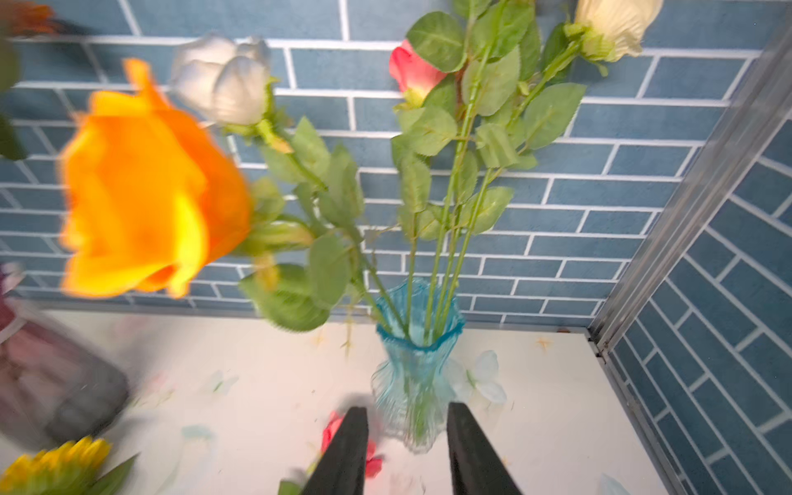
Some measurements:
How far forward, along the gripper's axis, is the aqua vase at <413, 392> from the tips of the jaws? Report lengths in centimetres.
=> 13.2 cm.
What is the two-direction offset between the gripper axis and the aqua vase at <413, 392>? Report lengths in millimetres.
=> 12 mm right, 151 mm down.
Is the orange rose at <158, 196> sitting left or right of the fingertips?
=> Left.
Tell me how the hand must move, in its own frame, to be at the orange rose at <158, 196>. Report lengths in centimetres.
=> 7.8 cm left, 6.4 cm up, 2.4 cm forward.
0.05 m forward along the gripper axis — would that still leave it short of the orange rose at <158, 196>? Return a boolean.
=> False
